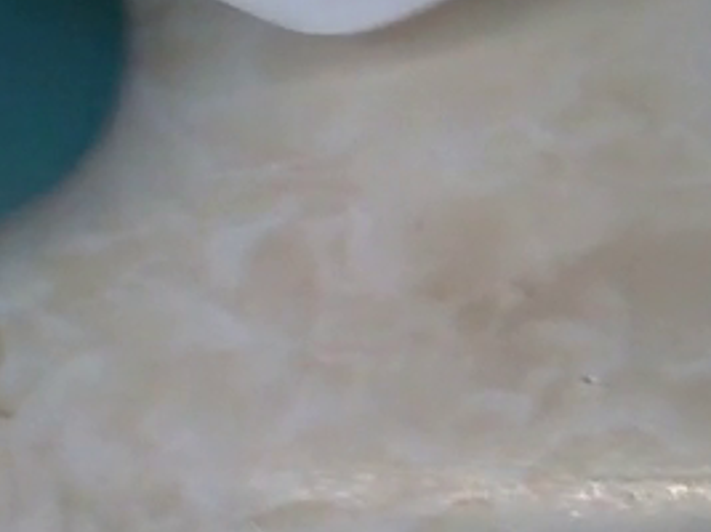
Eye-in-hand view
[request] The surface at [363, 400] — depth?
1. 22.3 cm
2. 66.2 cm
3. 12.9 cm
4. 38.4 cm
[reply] 1.
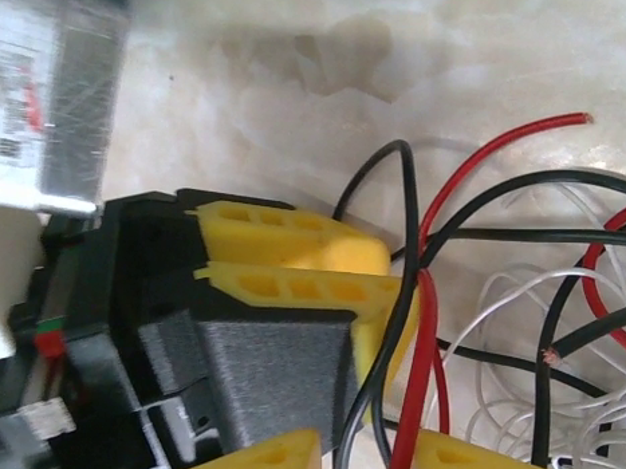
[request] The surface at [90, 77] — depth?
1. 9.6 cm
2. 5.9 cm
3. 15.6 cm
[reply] 1.
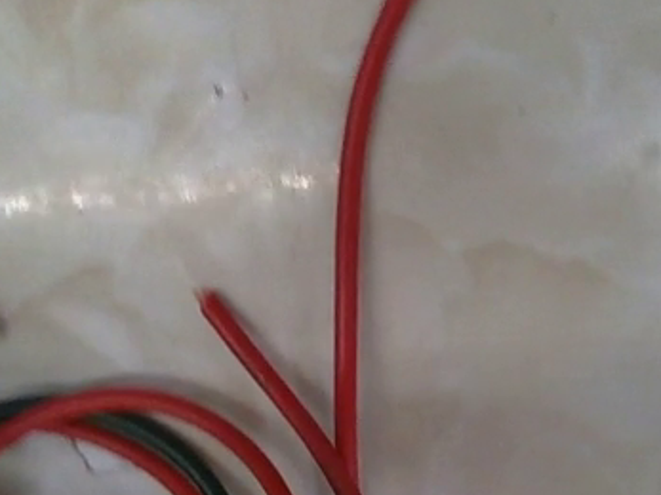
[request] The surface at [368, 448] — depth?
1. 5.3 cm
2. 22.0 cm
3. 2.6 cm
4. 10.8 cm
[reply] 4.
